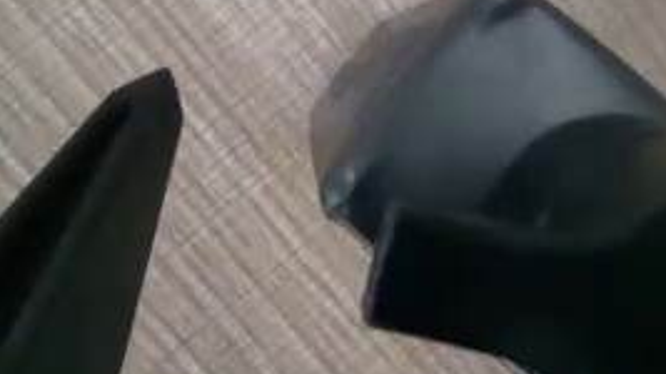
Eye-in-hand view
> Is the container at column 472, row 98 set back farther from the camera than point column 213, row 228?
No.
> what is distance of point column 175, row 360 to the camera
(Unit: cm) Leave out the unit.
19.5
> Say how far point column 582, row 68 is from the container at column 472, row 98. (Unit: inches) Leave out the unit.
0.5
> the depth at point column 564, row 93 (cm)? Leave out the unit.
8.8
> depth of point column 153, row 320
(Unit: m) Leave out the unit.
0.193
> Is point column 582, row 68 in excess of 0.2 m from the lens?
No.
